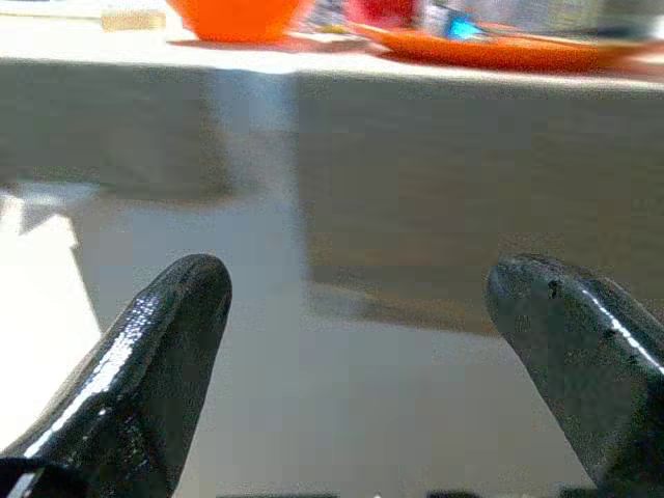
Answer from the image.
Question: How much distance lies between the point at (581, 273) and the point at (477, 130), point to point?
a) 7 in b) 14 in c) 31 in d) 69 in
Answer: a

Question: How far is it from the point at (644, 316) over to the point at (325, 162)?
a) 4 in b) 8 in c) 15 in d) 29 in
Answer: b

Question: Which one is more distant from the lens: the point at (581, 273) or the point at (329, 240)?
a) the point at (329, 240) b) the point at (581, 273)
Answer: a

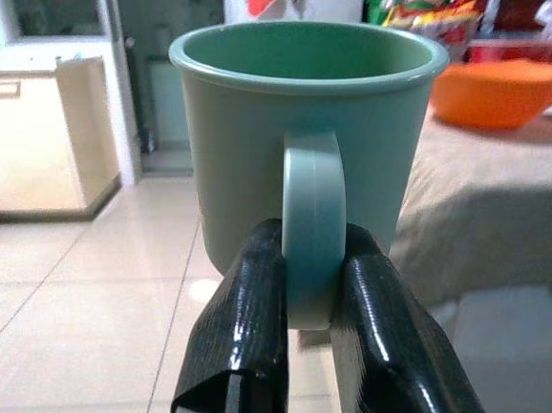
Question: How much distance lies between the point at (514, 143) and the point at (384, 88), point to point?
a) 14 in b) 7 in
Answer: a

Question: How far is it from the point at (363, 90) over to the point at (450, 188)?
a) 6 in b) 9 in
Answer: b

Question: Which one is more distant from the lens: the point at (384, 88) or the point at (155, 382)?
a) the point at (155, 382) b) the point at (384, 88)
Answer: a

